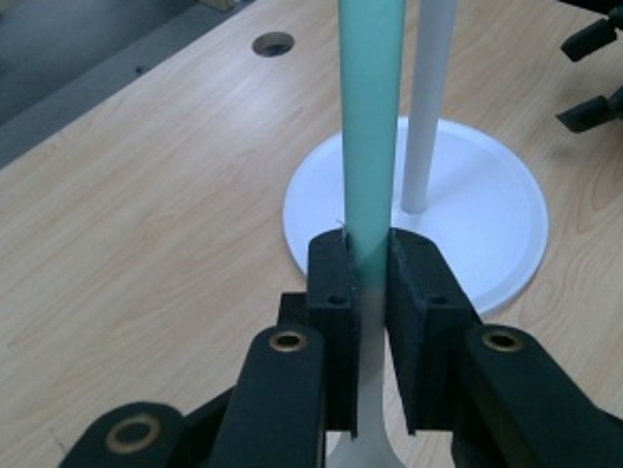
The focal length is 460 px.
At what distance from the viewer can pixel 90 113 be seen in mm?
490

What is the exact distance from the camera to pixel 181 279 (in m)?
0.364

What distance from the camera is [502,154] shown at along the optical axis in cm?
39.3

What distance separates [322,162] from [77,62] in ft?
4.836

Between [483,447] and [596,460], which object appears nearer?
[596,460]

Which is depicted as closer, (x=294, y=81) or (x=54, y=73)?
(x=294, y=81)

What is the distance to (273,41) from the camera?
0.531 m

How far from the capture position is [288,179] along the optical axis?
16.18 inches

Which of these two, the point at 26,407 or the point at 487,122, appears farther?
the point at 487,122

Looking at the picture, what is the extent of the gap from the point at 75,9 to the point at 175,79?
157.9cm

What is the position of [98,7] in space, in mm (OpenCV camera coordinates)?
(-786, -838, 1730)

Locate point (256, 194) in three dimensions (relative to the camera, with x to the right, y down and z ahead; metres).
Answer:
(-0.048, -0.034, 0.405)

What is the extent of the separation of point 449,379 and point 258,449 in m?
0.041

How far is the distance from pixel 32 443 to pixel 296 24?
0.484 m

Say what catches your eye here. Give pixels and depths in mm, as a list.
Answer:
- utensil (371, 115): 81 mm

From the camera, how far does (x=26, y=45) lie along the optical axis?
1630 millimetres

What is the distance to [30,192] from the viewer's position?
433 mm

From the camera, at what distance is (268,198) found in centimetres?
40.2
